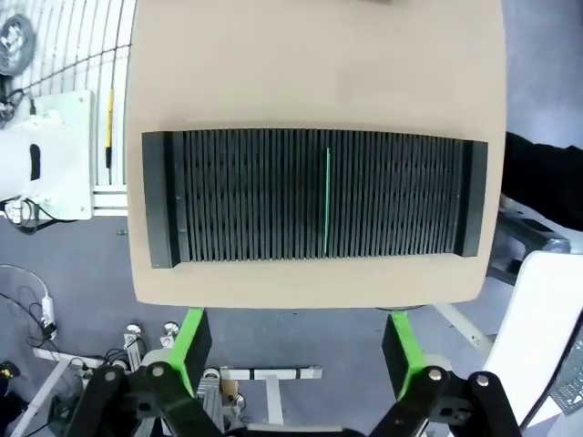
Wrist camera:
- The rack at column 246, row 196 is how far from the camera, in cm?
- 42.4 centimetres
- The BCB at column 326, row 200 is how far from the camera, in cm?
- 43.6 centimetres
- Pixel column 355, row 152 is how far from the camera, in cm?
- 42.4 centimetres
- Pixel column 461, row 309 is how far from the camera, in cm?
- 155.9 centimetres
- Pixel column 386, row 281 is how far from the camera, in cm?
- 50.2 centimetres
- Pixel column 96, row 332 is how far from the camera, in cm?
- 139.7 centimetres
